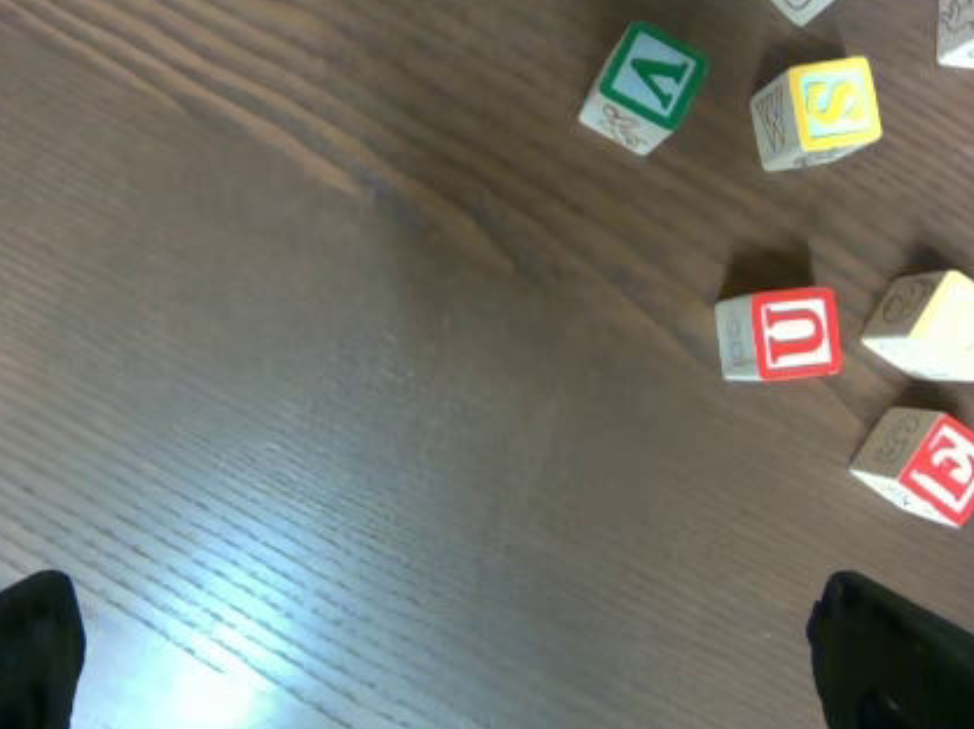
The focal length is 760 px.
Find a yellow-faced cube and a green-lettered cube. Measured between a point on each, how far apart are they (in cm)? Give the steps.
Yellow-faced cube: at (816, 113), depth ≈ 26.2 cm
Green-lettered cube: at (645, 92), depth ≈ 25.9 cm
Gap across the image ≈ 6.1 cm
Depth gap = 26.2 - 25.9 = 0.3 cm
Total distance = √(gap across the image² + depth gap²) = √(6.1² + 0.3²) = 6.1 cm
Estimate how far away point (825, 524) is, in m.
0.290
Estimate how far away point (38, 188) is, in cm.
28.0
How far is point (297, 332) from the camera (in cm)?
28.3
